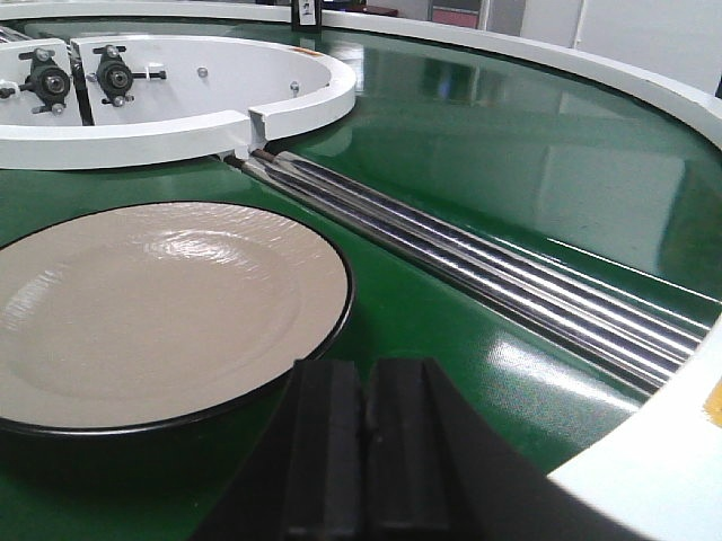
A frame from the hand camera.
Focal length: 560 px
Tell me the distance between the camera and the point at 362,461.
[1] 14.6 inches [2] 1.6 inches [3] 7.0 inches [4] 3.4 inches
4
How far back from the lens is the point at 153,129?
[1] 5.5 inches [2] 11.2 inches [3] 47.2 inches [4] 23.0 inches
4
How far apart are the point at 612,142 and the point at 438,166 in real space, point to point?
[1] 10.7 inches [2] 5.1 inches
1
